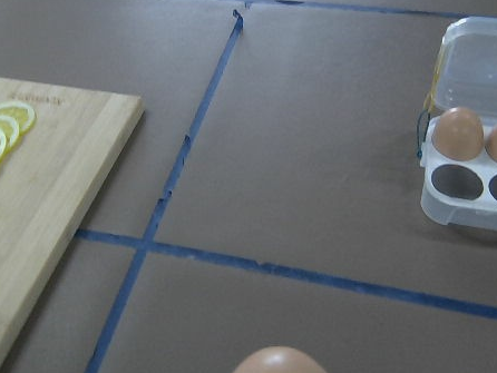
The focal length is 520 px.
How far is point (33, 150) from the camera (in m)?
0.51
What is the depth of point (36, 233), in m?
0.44
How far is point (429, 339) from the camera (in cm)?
38.1
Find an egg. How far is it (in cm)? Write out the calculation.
Pixel: (458, 136)
Endpoints: (458, 107), (458, 160)
Size in pixels = 160 − 107 = 53 px
Actual size ≈ 4.6 cm
Distance from the camera = focal length × actual size ÷ size in pixels = 520 × 4.6 ÷ 53 = 45.1 cm
